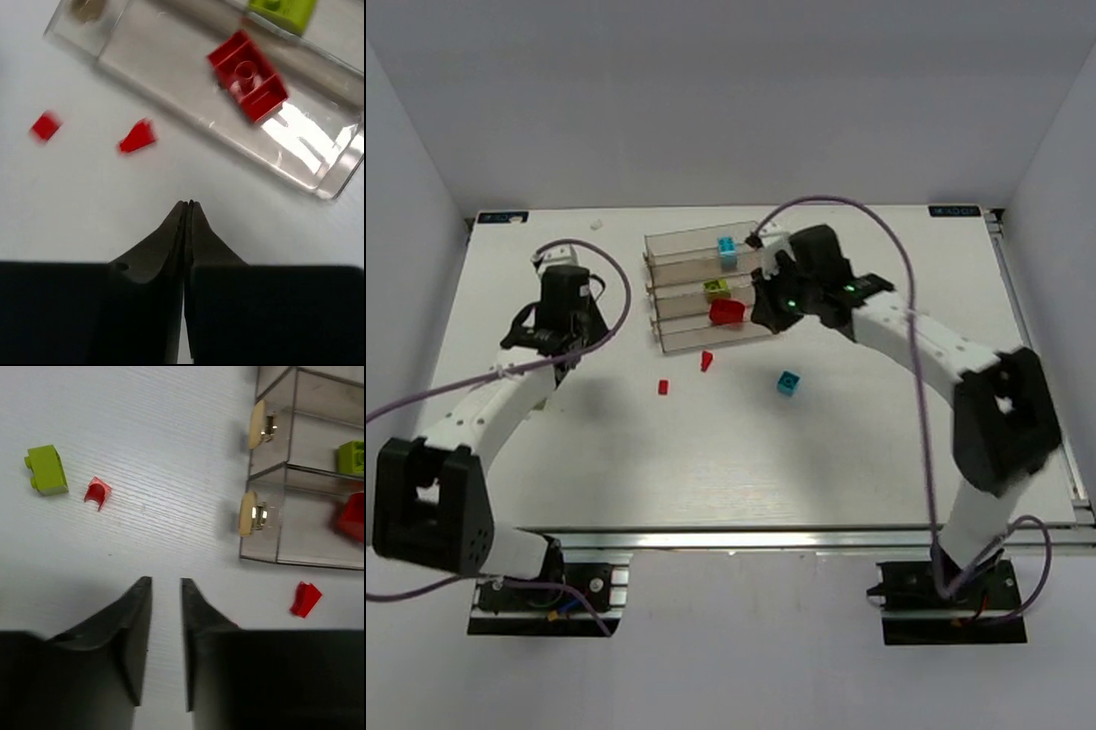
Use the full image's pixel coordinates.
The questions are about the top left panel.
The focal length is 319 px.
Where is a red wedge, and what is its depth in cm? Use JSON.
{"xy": [137, 137], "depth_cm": 26.6}
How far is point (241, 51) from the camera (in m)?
0.221
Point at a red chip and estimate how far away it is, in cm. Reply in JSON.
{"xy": [45, 125], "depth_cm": 29.0}
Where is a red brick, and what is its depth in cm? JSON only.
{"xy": [249, 76], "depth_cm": 22.3}
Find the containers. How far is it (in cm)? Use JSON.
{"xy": [144, 55], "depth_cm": 27.7}
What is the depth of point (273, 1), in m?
0.233
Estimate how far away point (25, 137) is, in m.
0.299
